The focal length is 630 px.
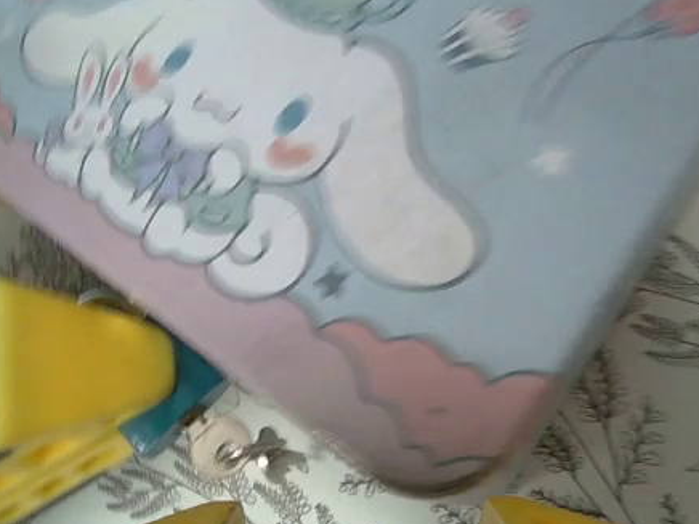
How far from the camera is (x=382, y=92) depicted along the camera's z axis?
12.0 centimetres

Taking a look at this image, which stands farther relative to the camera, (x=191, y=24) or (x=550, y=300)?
(x=191, y=24)

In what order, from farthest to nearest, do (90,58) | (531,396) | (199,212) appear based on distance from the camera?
(90,58) > (199,212) > (531,396)

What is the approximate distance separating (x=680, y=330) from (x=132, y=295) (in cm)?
13.4

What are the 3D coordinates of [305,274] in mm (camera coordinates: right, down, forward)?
(-8, 2, 110)

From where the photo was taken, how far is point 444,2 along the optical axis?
0.406 ft

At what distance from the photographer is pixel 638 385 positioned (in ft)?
0.52

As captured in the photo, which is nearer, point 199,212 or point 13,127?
point 199,212

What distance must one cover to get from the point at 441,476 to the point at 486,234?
1.55 inches

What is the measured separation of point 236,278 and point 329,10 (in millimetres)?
59

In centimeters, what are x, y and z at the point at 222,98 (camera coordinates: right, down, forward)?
(-2.6, -3.4, 13.0)

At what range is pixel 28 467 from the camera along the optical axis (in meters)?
0.13

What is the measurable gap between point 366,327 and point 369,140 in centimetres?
3.6

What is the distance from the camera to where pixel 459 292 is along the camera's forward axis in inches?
3.98

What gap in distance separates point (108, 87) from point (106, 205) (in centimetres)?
3.1

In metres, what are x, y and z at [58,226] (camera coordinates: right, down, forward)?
(-0.061, -0.007, 0.131)

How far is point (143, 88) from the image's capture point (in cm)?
13.8

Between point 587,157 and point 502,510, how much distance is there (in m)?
0.06

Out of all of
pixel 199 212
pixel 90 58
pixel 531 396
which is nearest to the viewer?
pixel 531 396

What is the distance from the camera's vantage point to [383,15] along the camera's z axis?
12.6 cm

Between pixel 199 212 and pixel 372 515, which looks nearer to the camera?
pixel 199 212

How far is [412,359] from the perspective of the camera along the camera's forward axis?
99 millimetres

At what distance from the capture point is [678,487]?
14.7cm
